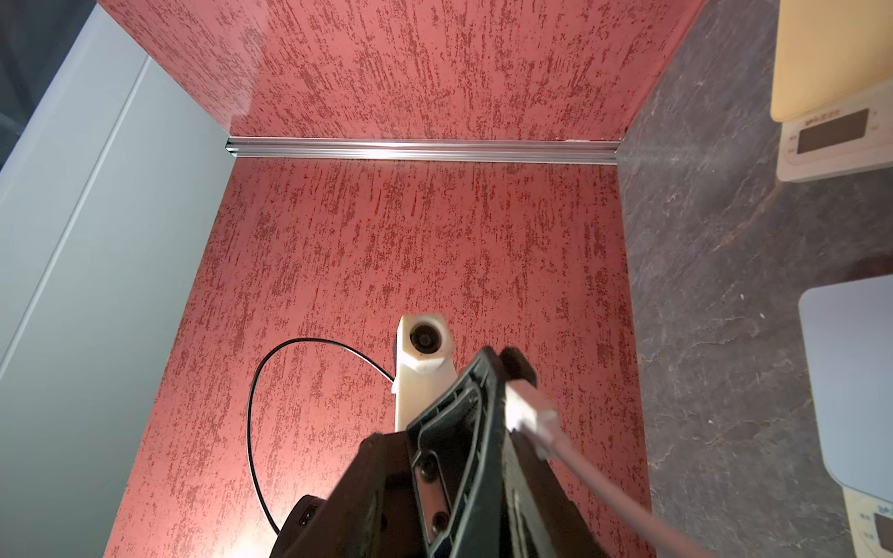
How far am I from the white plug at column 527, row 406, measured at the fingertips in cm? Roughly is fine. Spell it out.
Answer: Three centimetres
